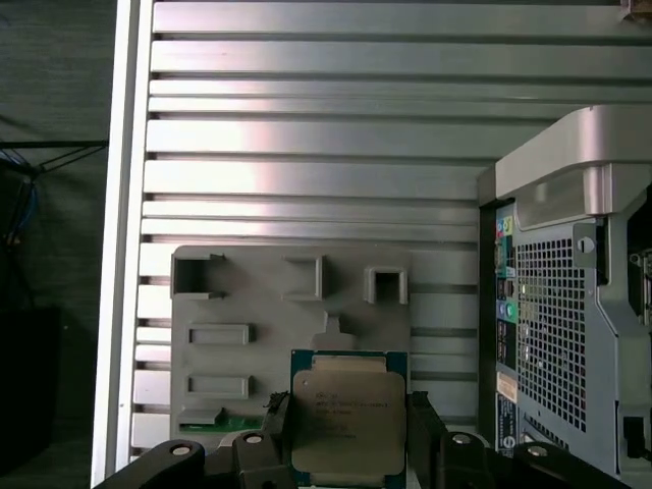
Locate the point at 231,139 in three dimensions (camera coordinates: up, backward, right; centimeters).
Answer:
(10.5, -38.6, -8.8)

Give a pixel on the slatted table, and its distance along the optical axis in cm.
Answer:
[306, 113], 38.5 cm

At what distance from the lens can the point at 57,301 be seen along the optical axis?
122.4cm

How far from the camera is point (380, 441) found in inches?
5.89

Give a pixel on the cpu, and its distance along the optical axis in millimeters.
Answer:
(347,402), 151 millimeters

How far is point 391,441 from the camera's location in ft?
0.49

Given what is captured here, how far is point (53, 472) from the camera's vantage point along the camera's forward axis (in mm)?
1195

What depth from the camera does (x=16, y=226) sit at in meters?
1.20

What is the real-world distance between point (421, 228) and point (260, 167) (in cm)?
16.2

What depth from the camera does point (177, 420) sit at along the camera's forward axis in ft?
1.12

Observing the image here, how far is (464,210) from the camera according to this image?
37.5 centimetres

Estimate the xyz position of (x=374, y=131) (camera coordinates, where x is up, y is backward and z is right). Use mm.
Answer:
(110, -382, 48)

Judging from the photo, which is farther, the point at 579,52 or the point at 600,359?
the point at 579,52

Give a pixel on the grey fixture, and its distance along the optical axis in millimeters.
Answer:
[255, 294], 370 millimeters

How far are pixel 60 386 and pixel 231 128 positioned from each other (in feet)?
3.95

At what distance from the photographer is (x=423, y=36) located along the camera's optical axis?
385 millimetres

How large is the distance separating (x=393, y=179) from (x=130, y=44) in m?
0.29

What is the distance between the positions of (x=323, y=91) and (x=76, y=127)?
120.4 centimetres

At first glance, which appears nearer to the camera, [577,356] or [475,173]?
[577,356]

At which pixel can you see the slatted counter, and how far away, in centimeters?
(306, 153), 38.3 centimeters

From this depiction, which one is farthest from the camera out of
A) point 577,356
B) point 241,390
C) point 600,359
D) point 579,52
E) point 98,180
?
point 98,180
